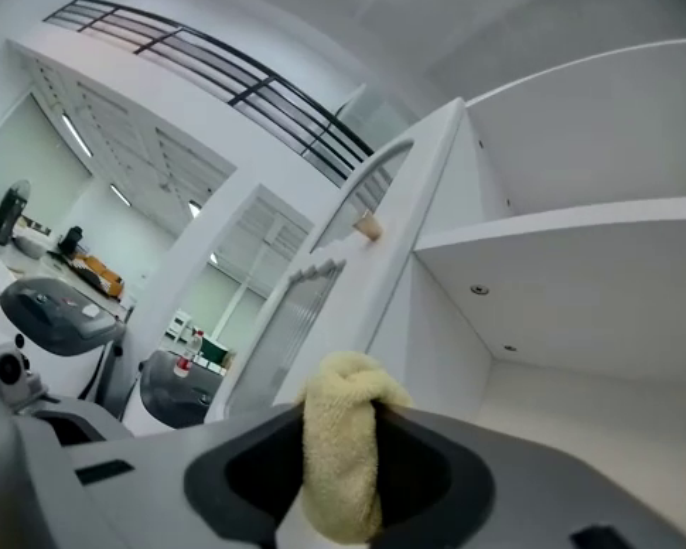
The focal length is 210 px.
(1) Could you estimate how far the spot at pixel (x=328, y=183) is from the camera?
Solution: 72.2 inches
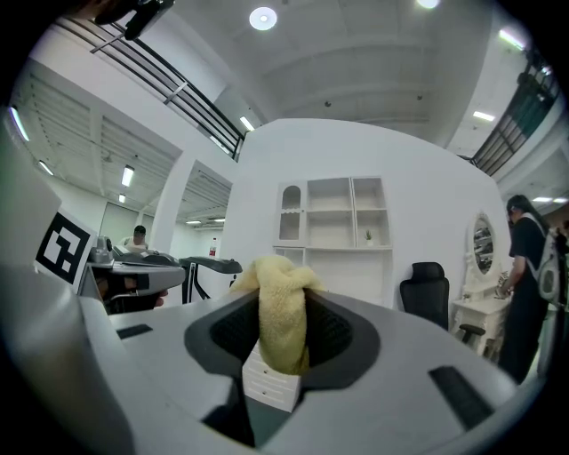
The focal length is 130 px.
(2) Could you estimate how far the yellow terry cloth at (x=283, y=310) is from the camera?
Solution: 3.4 inches
